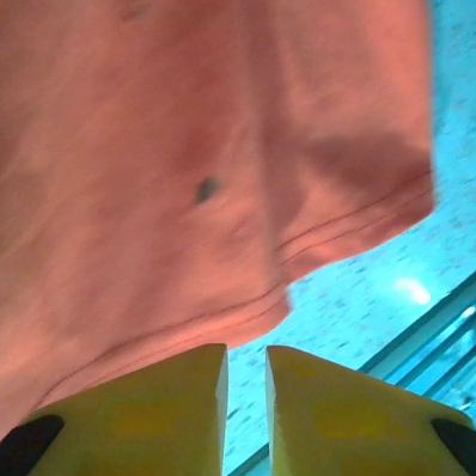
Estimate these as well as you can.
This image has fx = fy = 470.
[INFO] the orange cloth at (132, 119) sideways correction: 3.1 cm left
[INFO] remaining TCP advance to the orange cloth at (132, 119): 5.3 cm
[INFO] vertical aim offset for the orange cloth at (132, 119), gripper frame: 3.5 cm up
